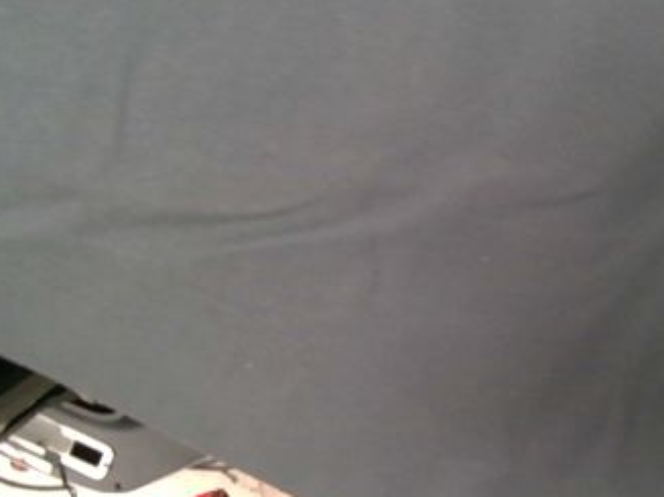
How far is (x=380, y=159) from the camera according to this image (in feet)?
0.685

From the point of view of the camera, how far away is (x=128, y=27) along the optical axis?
0.689ft

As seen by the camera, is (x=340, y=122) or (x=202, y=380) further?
(x=202, y=380)

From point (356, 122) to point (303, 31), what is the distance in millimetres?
25

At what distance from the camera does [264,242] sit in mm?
225

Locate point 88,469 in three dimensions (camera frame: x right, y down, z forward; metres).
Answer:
(-0.312, 0.287, 1.040)

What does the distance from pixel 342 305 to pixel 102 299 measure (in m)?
0.071

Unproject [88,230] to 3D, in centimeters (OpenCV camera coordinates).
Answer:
(-6.7, -0.4, 23.4)

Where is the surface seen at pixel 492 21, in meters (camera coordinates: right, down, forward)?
(0.039, -0.054, 0.190)

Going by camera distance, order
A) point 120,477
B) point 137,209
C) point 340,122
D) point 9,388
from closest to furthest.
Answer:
point 340,122
point 137,209
point 9,388
point 120,477

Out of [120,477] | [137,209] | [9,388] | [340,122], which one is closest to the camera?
[340,122]

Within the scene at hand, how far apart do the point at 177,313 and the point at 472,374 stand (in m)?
0.089

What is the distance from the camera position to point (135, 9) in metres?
0.208

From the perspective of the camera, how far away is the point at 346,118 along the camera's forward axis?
0.679ft

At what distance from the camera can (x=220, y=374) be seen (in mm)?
245

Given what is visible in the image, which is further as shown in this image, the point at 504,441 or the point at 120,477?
the point at 120,477

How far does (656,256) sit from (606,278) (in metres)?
0.015

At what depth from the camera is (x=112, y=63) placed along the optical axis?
0.214 m

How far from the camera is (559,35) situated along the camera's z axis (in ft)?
0.616

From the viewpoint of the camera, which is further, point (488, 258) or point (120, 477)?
point (120, 477)

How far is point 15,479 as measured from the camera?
1076 millimetres

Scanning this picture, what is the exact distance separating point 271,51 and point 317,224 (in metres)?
0.046

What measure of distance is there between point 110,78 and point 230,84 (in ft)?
0.103
